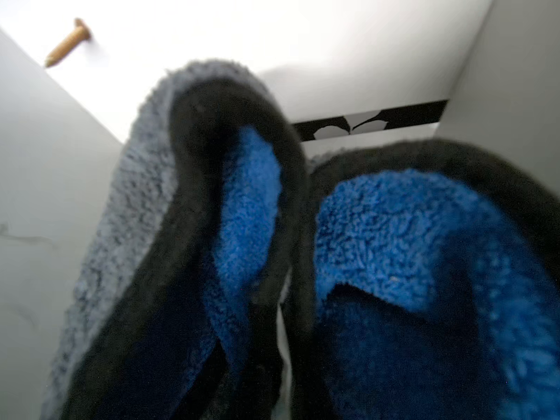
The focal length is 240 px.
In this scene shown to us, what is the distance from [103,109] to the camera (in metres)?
0.111

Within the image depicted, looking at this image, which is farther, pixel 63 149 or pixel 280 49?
pixel 63 149

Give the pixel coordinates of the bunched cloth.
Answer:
(387, 236)

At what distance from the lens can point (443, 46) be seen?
0.071 m

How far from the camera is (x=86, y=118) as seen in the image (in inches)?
4.35

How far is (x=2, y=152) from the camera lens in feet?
0.281

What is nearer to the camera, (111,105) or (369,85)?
(369,85)

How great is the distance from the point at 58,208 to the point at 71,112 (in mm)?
40

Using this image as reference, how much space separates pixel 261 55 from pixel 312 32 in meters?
0.019

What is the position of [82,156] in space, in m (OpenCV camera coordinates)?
(-0.092, -0.023, 0.110)

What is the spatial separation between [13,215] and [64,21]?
68 mm

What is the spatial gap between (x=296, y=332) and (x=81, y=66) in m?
0.124

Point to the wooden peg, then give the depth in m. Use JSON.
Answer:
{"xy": [68, 42], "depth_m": 0.078}

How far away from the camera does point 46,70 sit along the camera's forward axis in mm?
95

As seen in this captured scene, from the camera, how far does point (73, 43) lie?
0.259 ft

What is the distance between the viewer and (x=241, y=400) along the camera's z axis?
63 mm

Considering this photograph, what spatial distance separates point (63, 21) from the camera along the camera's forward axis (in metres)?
0.080

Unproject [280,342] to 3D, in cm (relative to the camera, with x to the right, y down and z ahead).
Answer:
(0.0, 4.3, 8.2)
